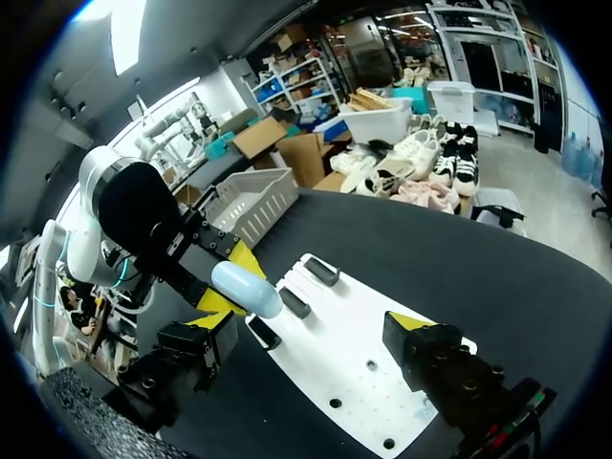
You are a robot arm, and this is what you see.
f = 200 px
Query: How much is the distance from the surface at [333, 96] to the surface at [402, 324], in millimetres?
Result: 3793 mm.
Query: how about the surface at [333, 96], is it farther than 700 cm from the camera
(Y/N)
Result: N.
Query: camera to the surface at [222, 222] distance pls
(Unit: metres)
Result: 0.622 m.
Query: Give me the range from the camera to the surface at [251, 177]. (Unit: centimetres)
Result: 60.3 cm.
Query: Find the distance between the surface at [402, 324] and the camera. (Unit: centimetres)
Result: 8.3 cm.
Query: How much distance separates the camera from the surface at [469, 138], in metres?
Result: 0.653 m.
